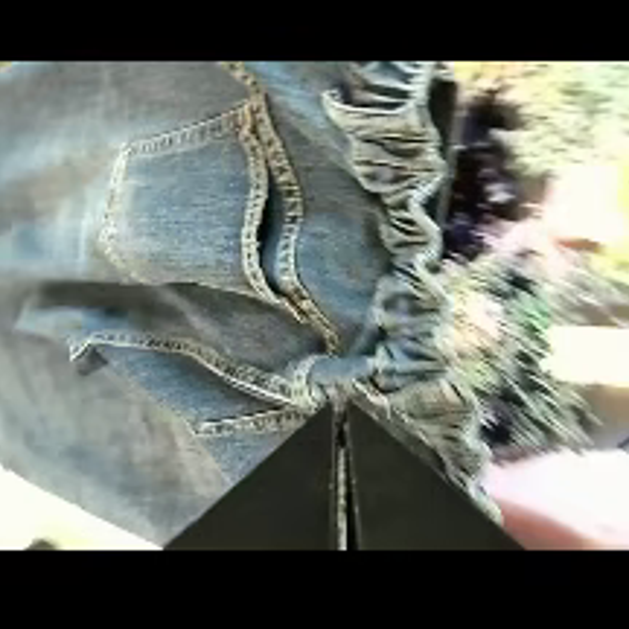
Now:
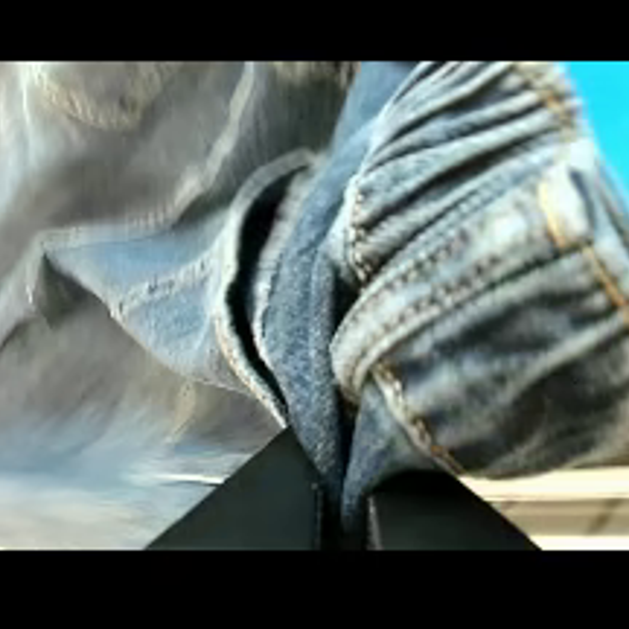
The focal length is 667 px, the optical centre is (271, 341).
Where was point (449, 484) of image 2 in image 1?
on the gripper
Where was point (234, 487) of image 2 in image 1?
on the gripper
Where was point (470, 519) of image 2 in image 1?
on the gripper
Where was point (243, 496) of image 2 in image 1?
on the gripper
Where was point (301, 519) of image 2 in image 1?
on the gripper
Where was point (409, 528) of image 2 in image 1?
on the gripper
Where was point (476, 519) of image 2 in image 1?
on the gripper
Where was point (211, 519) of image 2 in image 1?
on the gripper
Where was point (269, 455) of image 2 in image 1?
on the gripper
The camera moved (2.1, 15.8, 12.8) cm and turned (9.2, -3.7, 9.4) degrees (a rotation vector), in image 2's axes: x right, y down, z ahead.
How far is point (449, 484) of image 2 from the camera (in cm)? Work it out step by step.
Same point in image 1: it moves with the camera, so can't triangulate
Estimated depth ≈ 11.6 cm
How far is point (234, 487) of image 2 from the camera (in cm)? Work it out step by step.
Same point in image 1: it moves with the camera, so can't triangulate
Estimated depth ≈ 11.7 cm
